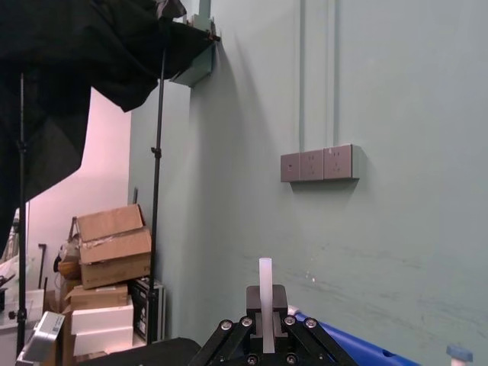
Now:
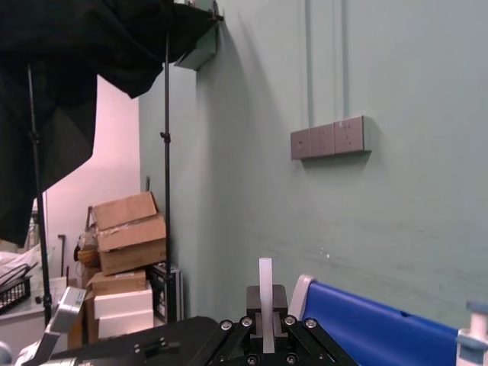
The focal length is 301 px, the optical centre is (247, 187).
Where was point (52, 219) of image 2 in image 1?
[33, 227]
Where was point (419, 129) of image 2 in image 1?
[405, 161]
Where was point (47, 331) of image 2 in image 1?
[20, 359]
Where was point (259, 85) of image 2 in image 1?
[252, 106]
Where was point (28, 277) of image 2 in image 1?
[3, 289]
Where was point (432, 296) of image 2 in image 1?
[415, 327]
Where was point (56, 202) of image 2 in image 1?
[38, 209]
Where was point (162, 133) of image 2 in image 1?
[152, 148]
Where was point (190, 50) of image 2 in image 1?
[185, 68]
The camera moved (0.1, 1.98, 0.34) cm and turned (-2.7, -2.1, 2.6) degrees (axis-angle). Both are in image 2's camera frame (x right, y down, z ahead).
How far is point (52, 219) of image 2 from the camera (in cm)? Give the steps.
Same point in image 1: (33, 227)
Lens distortion: small
Without the rotation = (33, 227) rotated by (2.7, 2.1, -2.6) degrees = (52, 221)
Parallax in y = 221 - 219 = 2 px, too small to triangulate
Depth by eye ~ 234.5 cm
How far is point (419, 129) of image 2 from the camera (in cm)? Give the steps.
Same point in image 1: (405, 161)
Lens distortion: small
Without the rotation = (405, 161) rotated by (2.7, 2.1, -2.6) degrees = (419, 138)
Parallax in y = 138 - 129 = 9 px, too small to triangulate
Depth by eye ~ 65.2 cm
